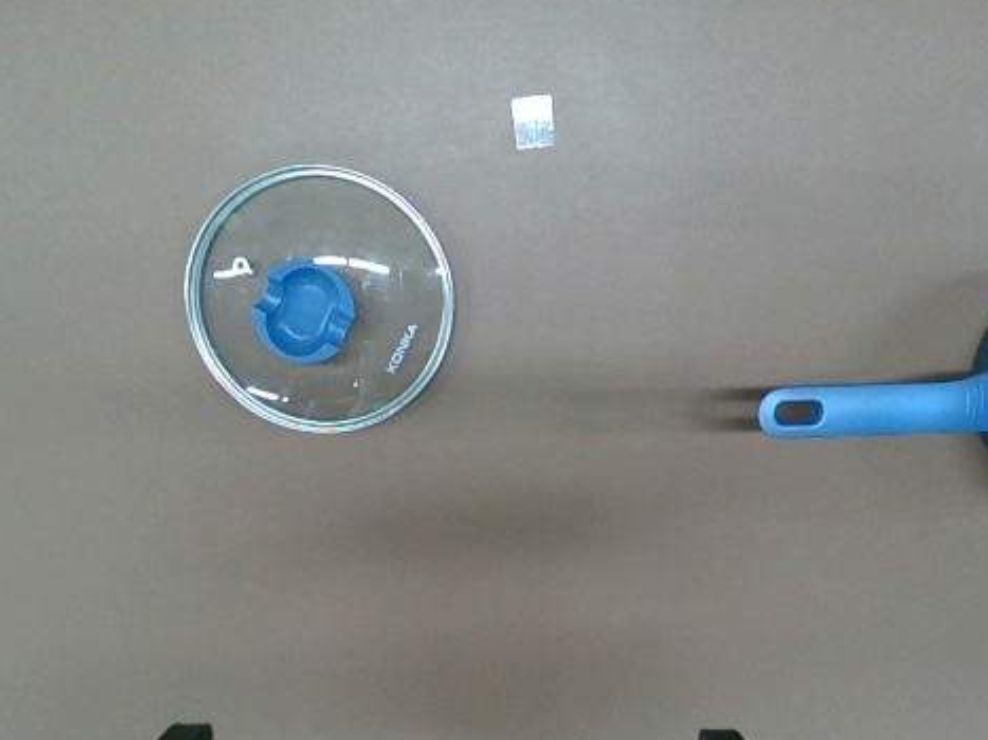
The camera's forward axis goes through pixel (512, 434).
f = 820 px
Query: Tell me the x, y and z of the lid as seen from the camera, in centimetres, with x right, y down, z forward.
Result: (-11.5, -6.4, 48.8)
Query: What is the position of the small white tag in centimetres, measured from the camera along the axes x right, y down, z forward?
Result: (1.5, -19.3, 50.9)
